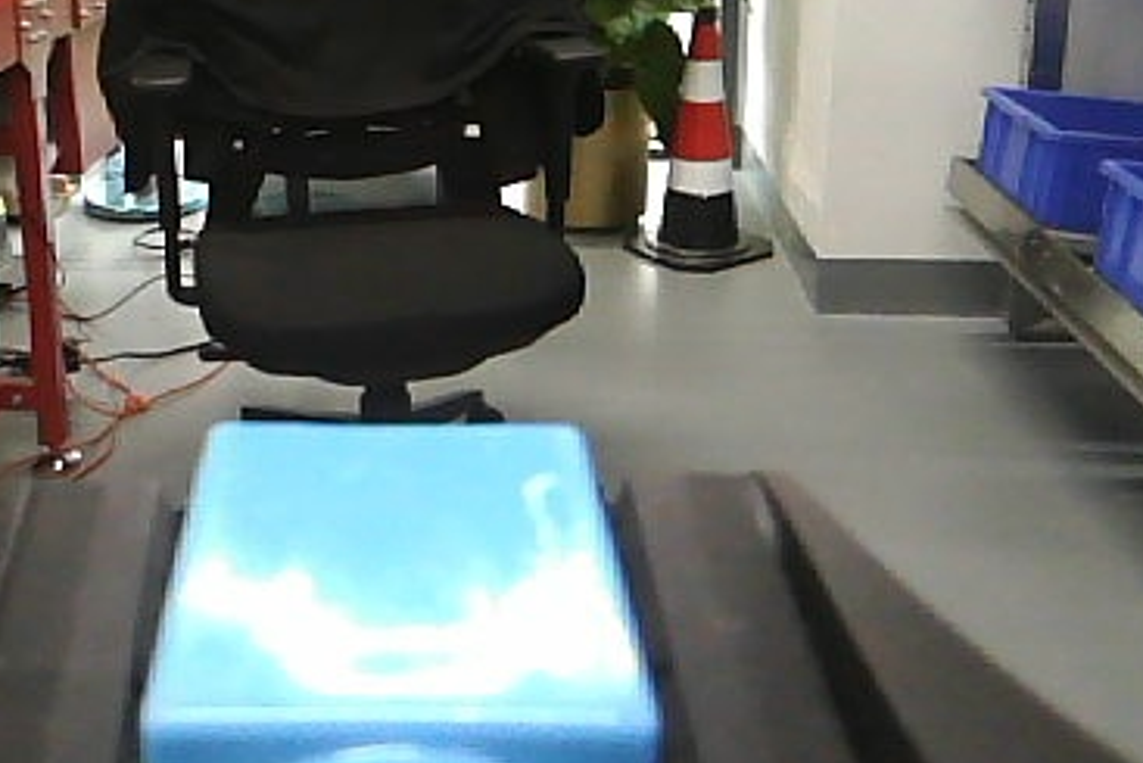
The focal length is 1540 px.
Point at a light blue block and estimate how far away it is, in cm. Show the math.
Position in the image: (403, 705)
Edges: (147, 696), (652, 696)
Span in pixels = 652 − 147 = 505 px
True span ≈ 2.7 cm
Depth = focal length × true span ÷ span in pixels = 1540 × 2.7 ÷ 505 = 8.2 cm
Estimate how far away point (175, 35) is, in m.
2.159
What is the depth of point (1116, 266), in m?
2.043
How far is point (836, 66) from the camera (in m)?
2.653
